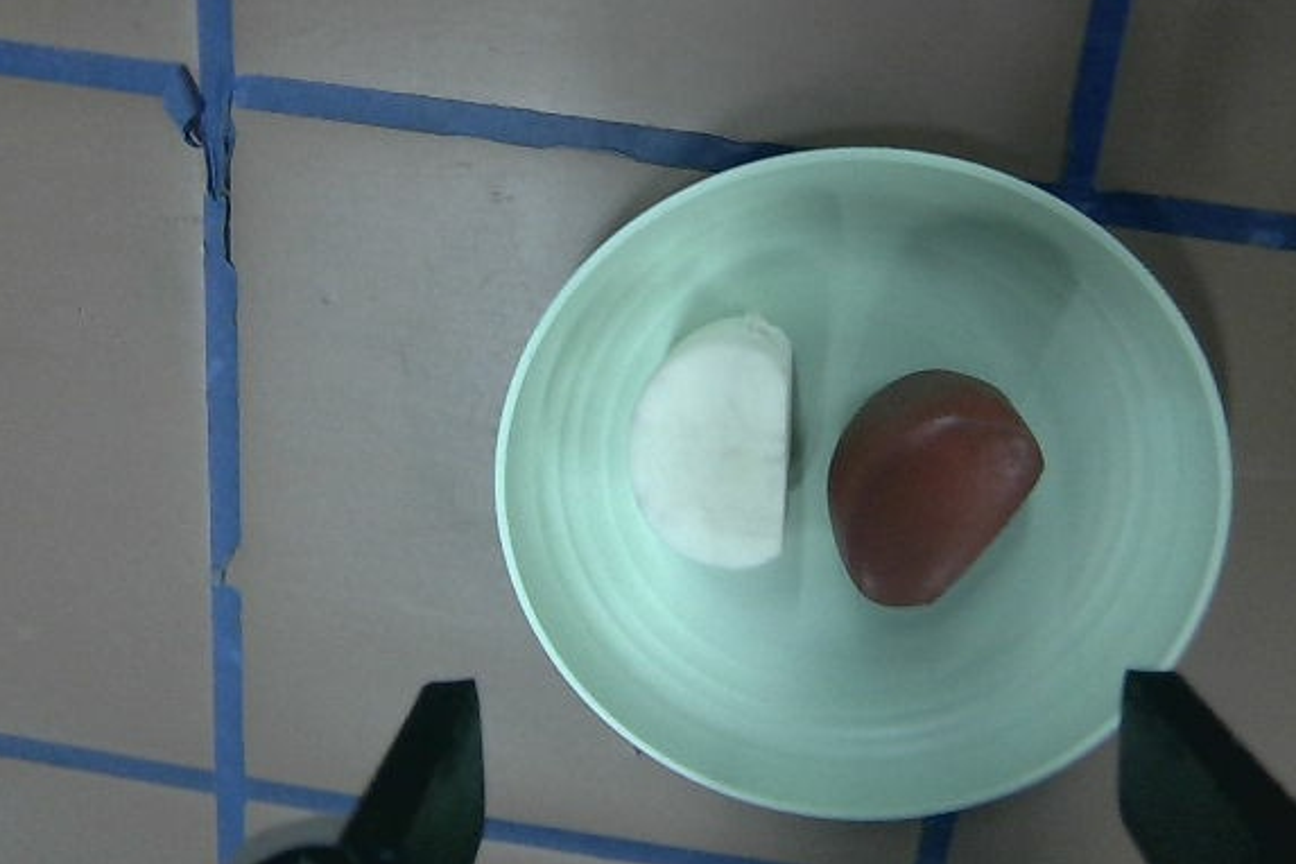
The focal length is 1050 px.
The pale green plate @ <799, 697> is roughly 170mm across.
